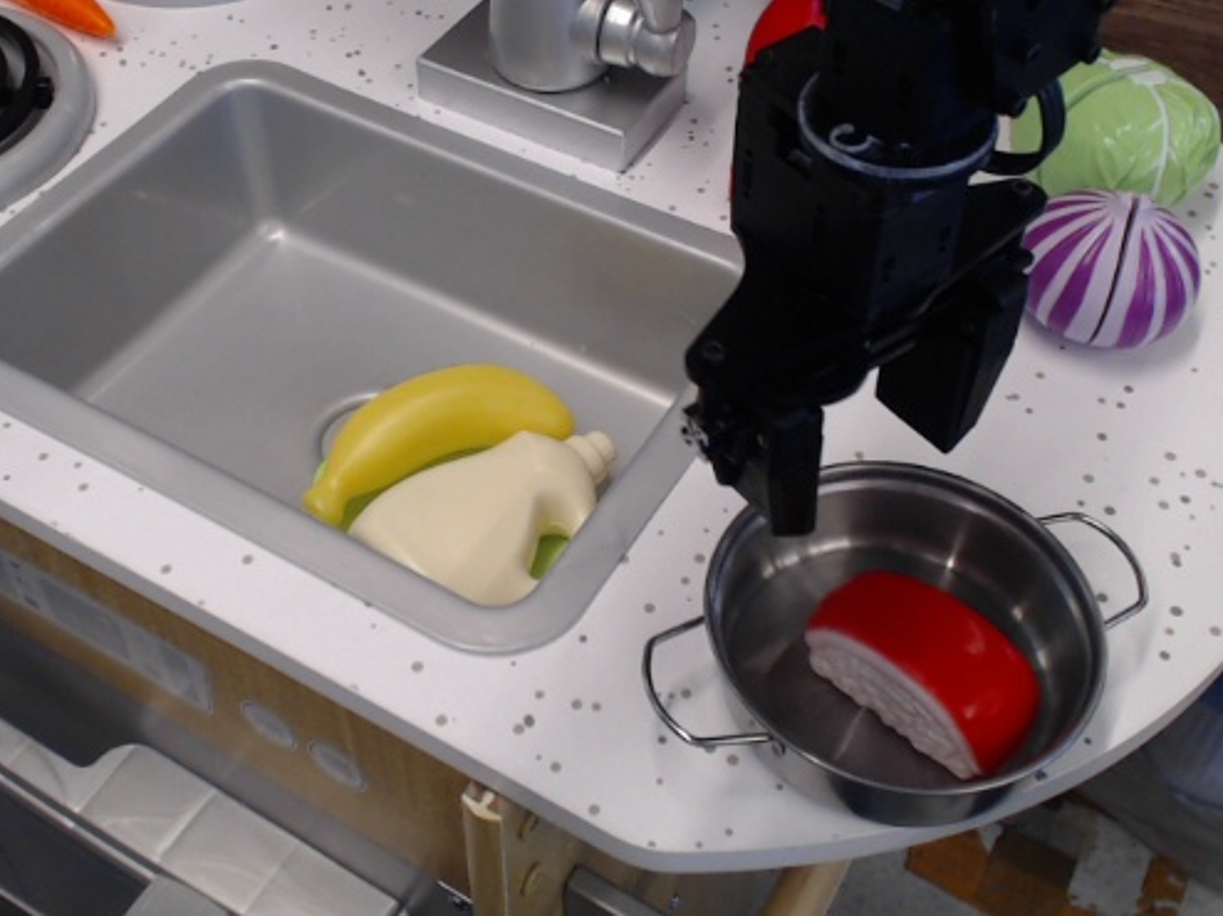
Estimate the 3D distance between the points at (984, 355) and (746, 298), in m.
0.068
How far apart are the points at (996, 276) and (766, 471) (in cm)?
7.4
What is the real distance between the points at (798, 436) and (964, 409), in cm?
6.5
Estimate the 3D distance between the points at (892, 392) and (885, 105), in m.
0.121
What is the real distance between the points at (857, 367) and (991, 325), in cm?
3.4
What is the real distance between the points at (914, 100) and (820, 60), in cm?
4.0
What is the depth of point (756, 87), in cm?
31.9
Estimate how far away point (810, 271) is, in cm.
33.1
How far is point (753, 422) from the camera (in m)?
0.331
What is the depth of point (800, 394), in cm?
33.4
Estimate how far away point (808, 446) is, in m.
0.334
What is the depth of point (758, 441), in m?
0.333
